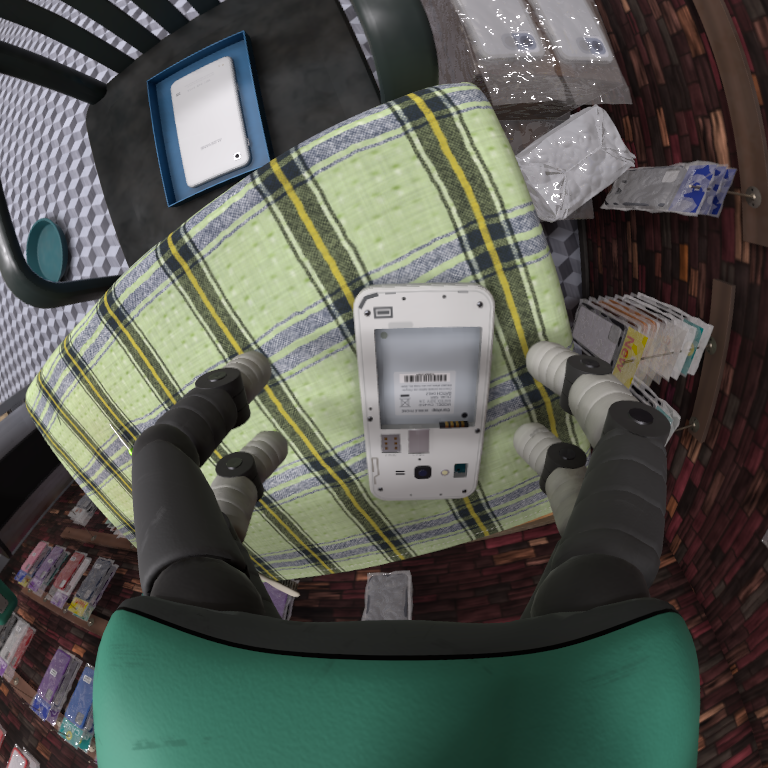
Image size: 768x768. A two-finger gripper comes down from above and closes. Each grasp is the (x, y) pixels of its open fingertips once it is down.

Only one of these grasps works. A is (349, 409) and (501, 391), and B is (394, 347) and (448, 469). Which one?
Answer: A

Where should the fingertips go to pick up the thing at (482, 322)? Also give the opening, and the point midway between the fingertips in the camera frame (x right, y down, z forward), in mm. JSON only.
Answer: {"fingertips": [[344, 407], [503, 402]], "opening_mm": 89, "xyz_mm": [23, 12, 191]}

